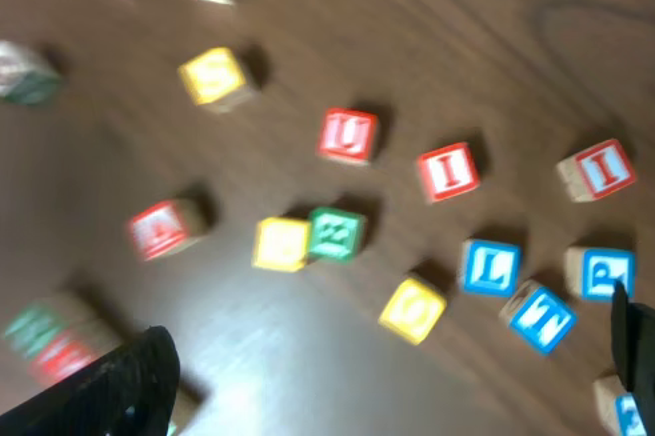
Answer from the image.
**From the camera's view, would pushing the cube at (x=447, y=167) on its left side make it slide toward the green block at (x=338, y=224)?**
no

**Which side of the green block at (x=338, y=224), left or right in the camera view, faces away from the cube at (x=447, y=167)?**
left

